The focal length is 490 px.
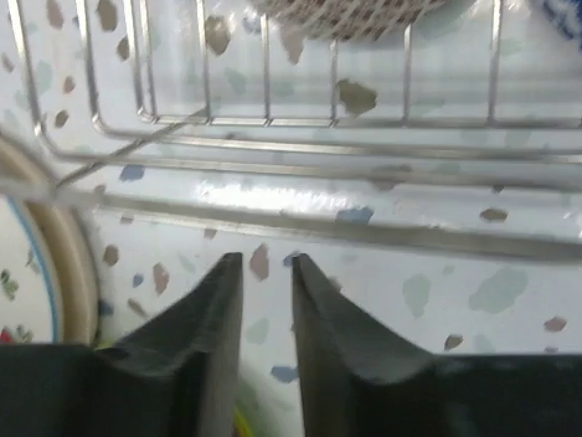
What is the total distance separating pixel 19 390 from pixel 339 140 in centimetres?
20.7

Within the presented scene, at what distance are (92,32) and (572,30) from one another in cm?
23.8

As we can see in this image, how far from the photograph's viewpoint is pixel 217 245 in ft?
0.90

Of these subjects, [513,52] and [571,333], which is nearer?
[513,52]

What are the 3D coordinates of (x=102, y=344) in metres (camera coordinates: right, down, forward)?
(-0.131, 0.087, 0.334)

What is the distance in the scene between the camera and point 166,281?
295mm

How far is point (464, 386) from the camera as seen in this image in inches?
1.30

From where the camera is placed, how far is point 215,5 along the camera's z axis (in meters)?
0.23

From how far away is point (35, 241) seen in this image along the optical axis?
0.943 ft

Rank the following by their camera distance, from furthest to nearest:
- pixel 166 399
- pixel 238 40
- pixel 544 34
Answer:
1. pixel 238 40
2. pixel 544 34
3. pixel 166 399

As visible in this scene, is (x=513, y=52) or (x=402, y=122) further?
(x=402, y=122)

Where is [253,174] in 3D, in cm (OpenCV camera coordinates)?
(-1.9, -2.3, 25.2)

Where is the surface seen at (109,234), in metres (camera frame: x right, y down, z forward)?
(-0.115, 0.010, 0.305)

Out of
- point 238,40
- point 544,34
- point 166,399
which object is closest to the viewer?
point 166,399

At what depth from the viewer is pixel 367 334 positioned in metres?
0.09

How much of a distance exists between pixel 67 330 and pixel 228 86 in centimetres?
19.7

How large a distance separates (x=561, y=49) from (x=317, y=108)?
3.96 inches

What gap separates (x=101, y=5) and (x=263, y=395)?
24.0 cm

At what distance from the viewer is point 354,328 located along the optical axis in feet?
0.30

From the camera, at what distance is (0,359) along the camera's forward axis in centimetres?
3.3

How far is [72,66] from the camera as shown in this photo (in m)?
0.28

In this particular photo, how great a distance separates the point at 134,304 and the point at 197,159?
0.11 meters

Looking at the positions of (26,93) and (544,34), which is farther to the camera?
(26,93)
